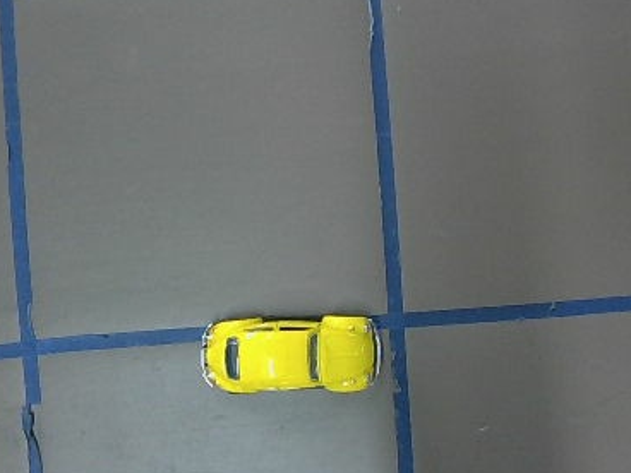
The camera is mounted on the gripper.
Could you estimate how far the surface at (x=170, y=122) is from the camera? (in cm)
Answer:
52
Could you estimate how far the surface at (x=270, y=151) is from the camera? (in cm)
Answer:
52
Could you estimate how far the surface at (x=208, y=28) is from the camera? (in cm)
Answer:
52
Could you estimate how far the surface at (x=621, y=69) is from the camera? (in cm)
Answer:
51
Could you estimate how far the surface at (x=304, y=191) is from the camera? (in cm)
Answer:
52
